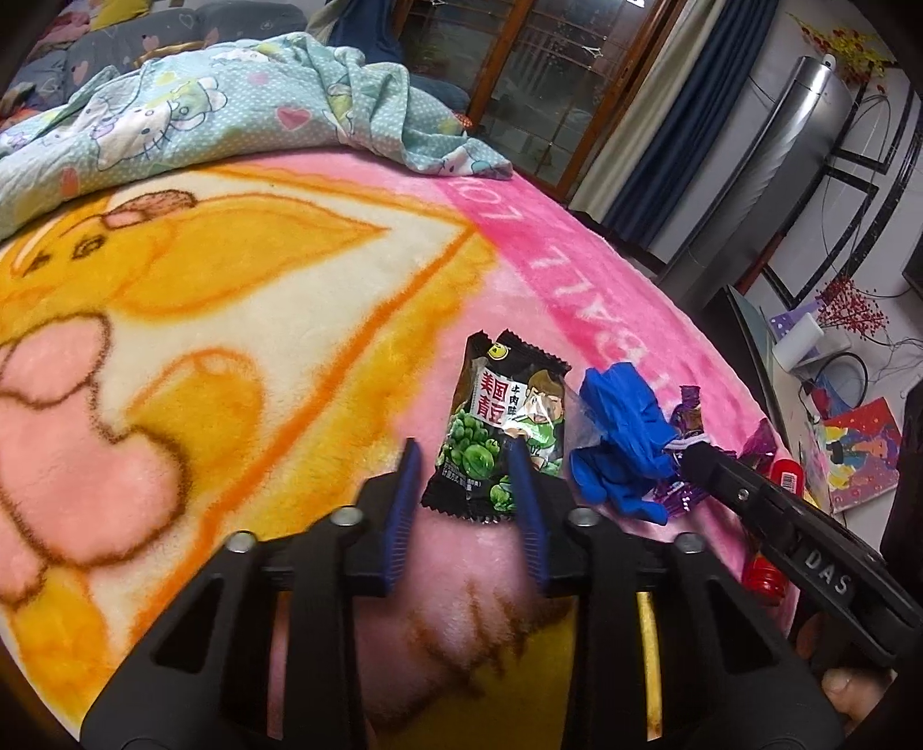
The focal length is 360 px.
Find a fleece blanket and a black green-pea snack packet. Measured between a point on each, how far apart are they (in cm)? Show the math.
Fleece blanket: pixel (225, 345), depth ≈ 12.1 cm
Black green-pea snack packet: pixel (511, 383), depth ≈ 12.7 cm
Offset across the image ≈ 11.4 cm
Depth offset = 12.7 - 12.1 = 0.6 cm
Distance = sqrt(offset across the image^2 + depth offset^2) = sqrt(11.4^2 + 0.6^2) = 11.4 cm
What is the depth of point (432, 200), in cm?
25.6
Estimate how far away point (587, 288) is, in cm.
24.9
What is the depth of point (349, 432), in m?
0.119
